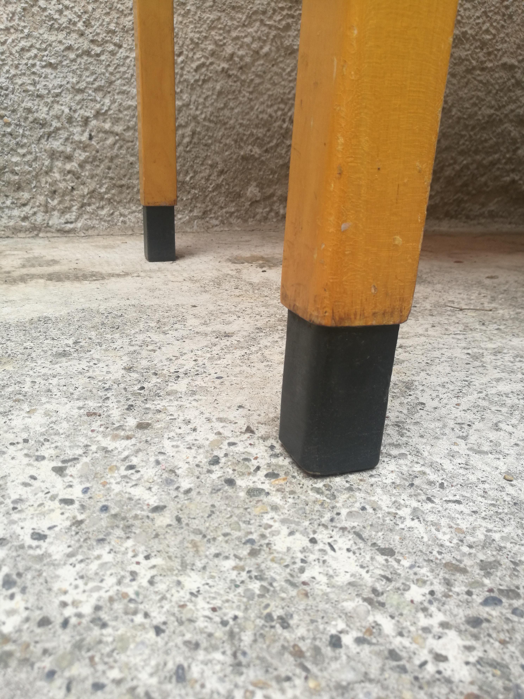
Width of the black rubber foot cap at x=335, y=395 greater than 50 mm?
Nope
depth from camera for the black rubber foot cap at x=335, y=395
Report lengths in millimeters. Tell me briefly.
Maybe 207 mm.
